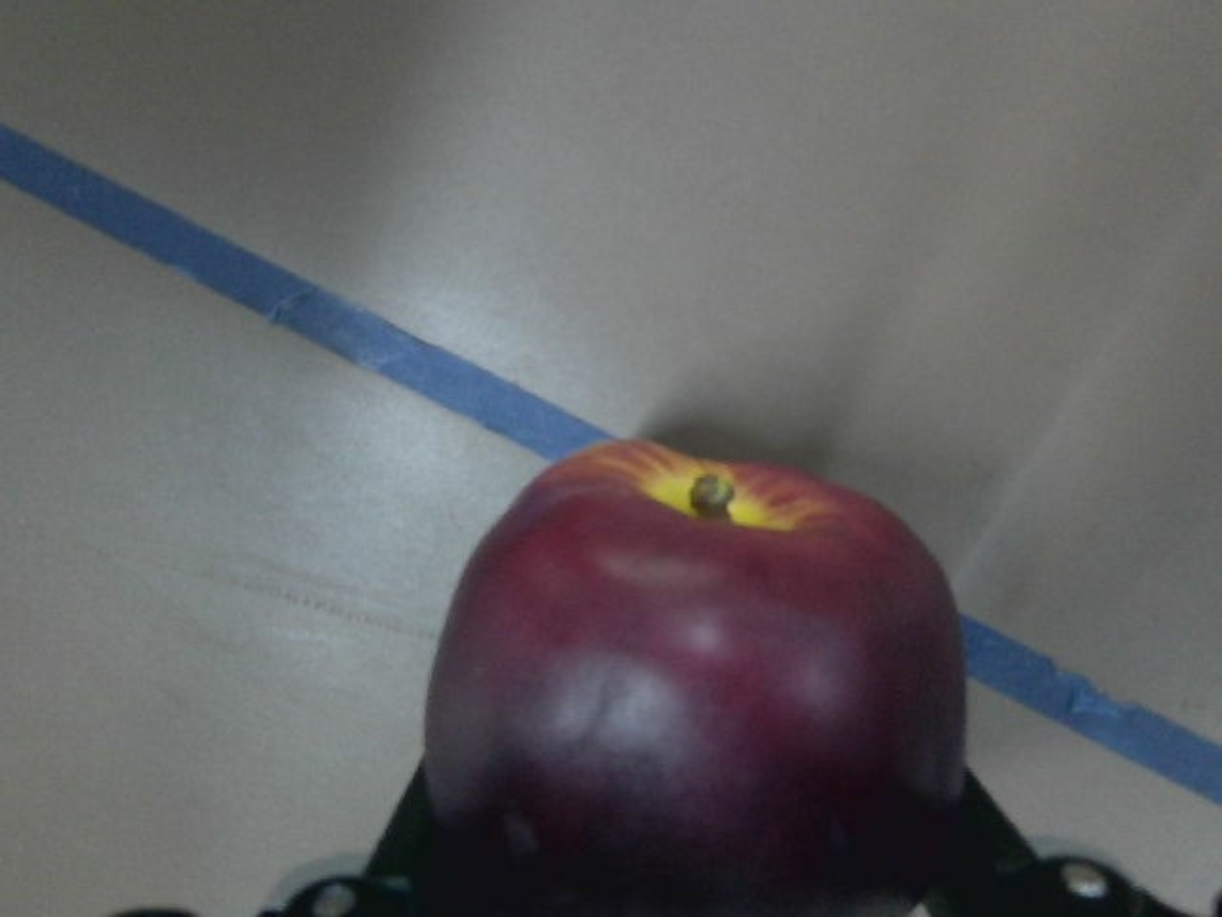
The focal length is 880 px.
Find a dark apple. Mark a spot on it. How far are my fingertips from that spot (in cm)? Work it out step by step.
Where the fingertips would meet: at (682, 784), depth ≈ 16.0 cm
Dark apple: at (694, 711), depth ≈ 10.4 cm
Forward = object depth - fingertip depth = 10.4 - 16.0 = -5.6 cm
Right of the fingertips ≈ -0.2 cm
Down from the fingertips ≈ -3.0 cm
Straight-line distance = √(forward² + right² + down²) = √((-5.6)² + (-0.2)² + (-3.0)²) = 6.4 cm
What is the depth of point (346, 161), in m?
0.157
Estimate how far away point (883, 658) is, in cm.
10.9
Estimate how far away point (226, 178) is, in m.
0.161
